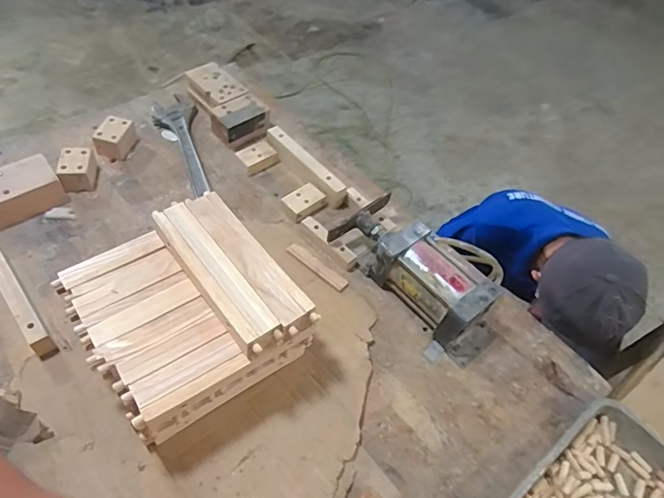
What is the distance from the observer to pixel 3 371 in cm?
64.3

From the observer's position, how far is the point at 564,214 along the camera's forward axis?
1.154 m

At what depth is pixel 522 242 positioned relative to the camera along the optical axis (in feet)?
3.638

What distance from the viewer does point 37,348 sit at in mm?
650

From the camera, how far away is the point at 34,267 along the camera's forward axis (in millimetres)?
748

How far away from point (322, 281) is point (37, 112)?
7.122ft

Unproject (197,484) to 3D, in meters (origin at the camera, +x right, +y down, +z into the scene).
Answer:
(-0.177, 0.311, 0.587)

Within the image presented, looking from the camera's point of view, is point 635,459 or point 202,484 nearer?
point 202,484

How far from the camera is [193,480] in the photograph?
1.935 feet

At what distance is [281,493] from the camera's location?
598 mm

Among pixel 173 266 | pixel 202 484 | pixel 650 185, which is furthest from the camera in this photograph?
pixel 650 185

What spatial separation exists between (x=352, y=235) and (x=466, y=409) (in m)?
0.365

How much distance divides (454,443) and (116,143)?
0.814m

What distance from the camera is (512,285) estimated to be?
1.159 m

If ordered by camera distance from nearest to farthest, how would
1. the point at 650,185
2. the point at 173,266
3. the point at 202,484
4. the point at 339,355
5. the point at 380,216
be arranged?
the point at 202,484
the point at 173,266
the point at 339,355
the point at 380,216
the point at 650,185

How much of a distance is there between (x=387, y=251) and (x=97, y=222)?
52.5 centimetres

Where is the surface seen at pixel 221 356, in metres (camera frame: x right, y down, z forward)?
(-0.143, 0.139, 0.584)

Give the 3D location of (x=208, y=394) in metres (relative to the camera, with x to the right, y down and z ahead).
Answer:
(-0.159, 0.188, 0.579)

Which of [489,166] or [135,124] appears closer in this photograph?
[135,124]

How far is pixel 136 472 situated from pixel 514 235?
0.945 m

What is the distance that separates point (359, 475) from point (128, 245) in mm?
464

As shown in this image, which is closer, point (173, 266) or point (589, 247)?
point (173, 266)

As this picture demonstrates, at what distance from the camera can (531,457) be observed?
26.96 inches
